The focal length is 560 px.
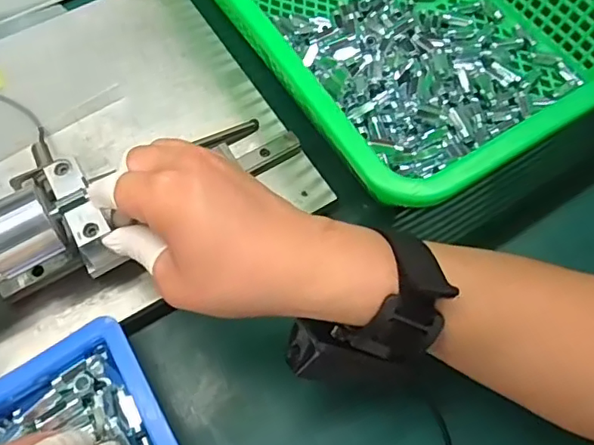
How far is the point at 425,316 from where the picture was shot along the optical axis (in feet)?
0.957

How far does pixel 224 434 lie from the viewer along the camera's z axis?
378 millimetres

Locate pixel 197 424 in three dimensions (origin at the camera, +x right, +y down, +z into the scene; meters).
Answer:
(-0.066, 0.130, 0.379)

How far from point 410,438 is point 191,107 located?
0.943 ft

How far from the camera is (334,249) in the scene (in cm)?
29.2

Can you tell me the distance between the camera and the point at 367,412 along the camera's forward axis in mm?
374

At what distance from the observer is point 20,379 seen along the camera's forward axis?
360mm

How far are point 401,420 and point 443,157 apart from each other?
0.193 m

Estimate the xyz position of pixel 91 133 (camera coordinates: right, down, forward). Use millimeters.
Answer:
(-166, -73, 433)

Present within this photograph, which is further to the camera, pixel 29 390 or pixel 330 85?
pixel 330 85

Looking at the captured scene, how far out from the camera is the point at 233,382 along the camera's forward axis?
390 mm

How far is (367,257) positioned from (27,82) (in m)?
0.335

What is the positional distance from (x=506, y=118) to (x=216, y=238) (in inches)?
12.17

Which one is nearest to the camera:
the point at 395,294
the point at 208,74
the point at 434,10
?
the point at 395,294

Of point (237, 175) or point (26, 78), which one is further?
point (26, 78)

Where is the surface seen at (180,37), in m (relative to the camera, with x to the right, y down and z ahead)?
(-0.106, -0.168, 0.479)

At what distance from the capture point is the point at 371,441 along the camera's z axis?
0.371 meters

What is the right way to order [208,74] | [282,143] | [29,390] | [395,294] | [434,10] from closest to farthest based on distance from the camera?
[395,294], [29,390], [282,143], [208,74], [434,10]

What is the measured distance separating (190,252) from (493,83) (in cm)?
33.5

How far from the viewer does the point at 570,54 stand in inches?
19.56

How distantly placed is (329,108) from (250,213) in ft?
0.339

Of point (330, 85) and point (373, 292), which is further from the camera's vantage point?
point (330, 85)

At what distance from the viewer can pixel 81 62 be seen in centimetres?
45.9
